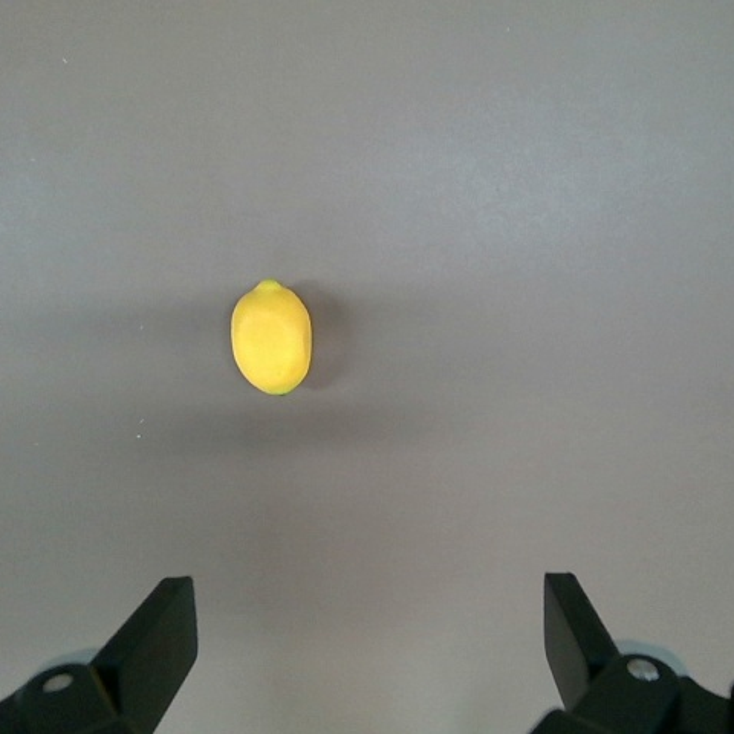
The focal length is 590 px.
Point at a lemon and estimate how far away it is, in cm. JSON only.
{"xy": [271, 320], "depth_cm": 44.7}
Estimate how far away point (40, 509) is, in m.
0.542
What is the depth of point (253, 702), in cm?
58.3
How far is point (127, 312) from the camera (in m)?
0.501
